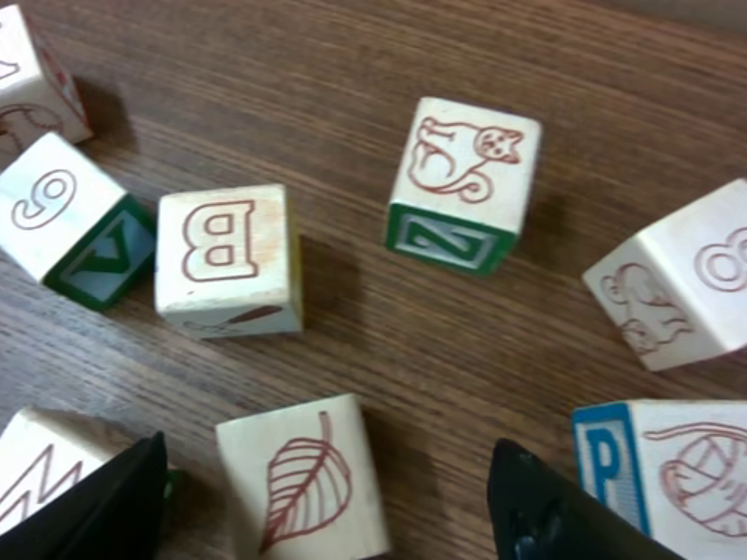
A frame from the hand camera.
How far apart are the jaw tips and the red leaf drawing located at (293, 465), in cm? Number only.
0.7
